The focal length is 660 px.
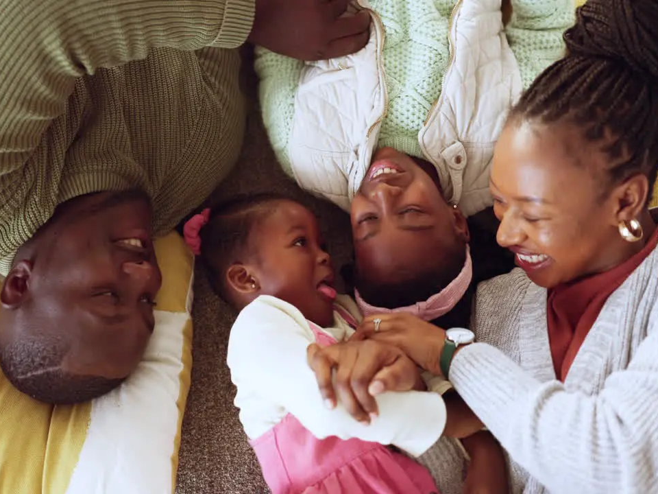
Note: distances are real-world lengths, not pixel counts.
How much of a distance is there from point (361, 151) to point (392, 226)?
0.54 feet

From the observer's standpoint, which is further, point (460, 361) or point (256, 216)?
point (256, 216)

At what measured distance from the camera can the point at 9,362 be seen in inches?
42.5

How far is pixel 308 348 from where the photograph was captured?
0.95m

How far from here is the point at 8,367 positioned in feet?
3.58

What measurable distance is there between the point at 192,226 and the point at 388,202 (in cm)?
39

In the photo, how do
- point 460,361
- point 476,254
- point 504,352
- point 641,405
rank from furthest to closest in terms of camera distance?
1. point 476,254
2. point 504,352
3. point 460,361
4. point 641,405

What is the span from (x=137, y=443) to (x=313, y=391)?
1.35 feet

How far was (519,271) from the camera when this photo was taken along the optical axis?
47.8 inches

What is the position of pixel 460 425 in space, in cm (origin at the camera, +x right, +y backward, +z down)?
(21, -106, 29)

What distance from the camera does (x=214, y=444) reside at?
1261mm

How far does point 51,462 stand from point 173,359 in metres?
0.27

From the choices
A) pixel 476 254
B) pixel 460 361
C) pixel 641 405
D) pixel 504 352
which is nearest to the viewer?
pixel 641 405

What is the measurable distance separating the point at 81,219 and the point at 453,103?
69 cm

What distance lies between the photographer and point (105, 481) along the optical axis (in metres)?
1.09

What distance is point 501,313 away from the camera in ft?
3.84

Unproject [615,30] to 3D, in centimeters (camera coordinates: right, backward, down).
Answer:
(37, -86, -28)

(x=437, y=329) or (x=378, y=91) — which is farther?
(x=378, y=91)

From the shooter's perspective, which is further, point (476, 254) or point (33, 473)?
point (476, 254)

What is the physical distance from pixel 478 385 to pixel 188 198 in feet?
2.26

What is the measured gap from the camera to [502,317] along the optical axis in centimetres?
117

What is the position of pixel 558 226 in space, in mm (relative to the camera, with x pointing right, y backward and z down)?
(316, -907, -28)

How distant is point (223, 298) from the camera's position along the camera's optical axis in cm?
128
